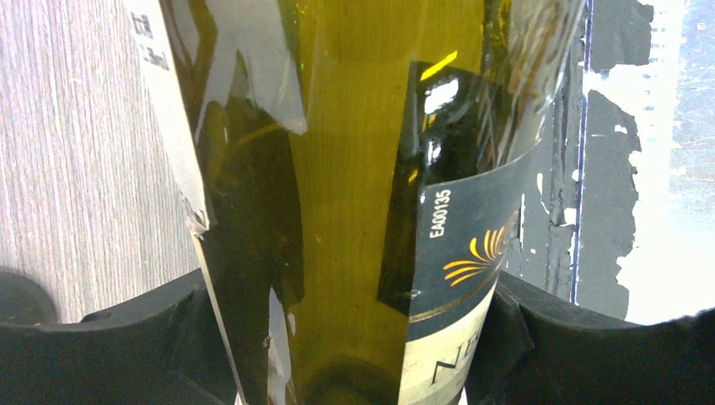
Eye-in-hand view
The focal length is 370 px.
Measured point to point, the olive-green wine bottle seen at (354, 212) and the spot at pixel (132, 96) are 23 centimeters apart.
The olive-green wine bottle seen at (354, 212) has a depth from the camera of 6 centimeters.
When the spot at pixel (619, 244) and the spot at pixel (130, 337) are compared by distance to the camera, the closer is the spot at pixel (130, 337).
